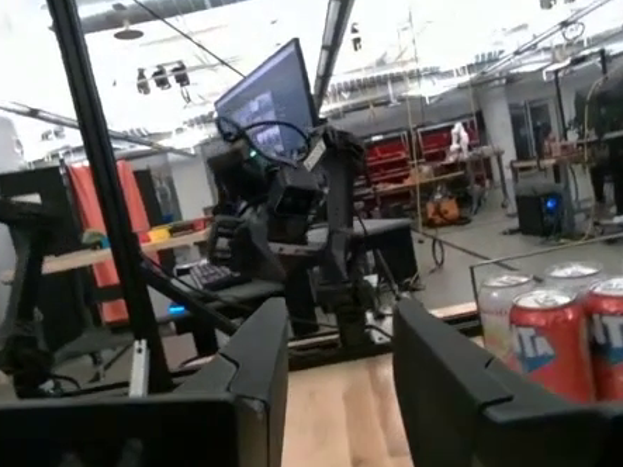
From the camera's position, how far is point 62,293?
324.7 centimetres

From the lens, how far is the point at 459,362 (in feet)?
0.24

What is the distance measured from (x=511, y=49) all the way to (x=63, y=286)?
508.3 cm

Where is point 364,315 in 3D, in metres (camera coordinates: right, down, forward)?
(0.096, 0.148, 0.822)

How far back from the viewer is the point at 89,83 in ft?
2.44

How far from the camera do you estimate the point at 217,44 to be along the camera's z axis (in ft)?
14.14

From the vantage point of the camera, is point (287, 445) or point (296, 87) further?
point (296, 87)

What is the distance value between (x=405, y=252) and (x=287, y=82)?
3204mm

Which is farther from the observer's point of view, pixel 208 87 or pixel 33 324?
pixel 208 87

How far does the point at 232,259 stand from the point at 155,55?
474.9cm

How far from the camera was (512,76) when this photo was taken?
5250 millimetres

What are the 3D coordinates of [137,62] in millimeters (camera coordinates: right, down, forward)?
(-1778, -1738, 4621)

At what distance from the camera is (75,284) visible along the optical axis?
333.5cm

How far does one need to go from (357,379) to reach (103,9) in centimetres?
393.7

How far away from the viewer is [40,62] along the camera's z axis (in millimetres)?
3862

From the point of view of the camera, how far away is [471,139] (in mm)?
5477

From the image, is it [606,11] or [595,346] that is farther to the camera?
[606,11]

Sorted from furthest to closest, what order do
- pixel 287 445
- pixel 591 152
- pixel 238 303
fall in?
pixel 591 152 → pixel 238 303 → pixel 287 445

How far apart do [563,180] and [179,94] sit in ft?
13.59

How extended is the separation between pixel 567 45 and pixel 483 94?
96.4cm

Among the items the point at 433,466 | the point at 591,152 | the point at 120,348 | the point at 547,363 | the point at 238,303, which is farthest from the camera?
the point at 591,152

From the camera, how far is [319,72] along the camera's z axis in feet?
16.02

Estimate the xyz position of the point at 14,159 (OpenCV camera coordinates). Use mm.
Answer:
(-2670, -664, 4029)
